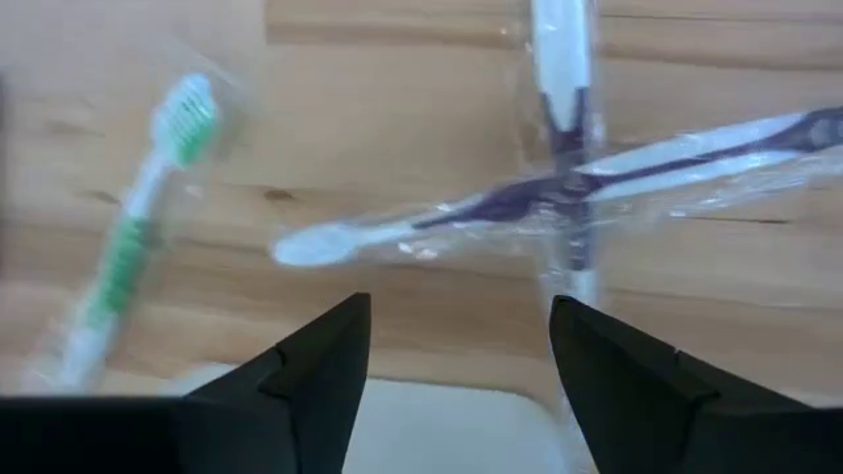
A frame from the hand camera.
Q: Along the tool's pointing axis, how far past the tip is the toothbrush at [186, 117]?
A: 5.1 cm ahead.
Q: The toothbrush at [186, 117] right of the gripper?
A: no
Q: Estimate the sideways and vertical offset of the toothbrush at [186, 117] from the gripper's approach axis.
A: Shift 8.9 cm to the left and 4.4 cm up.
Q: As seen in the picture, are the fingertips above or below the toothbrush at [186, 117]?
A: In the picture, the fingertips are below the toothbrush at [186, 117].
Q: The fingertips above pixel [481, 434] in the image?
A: Yes.
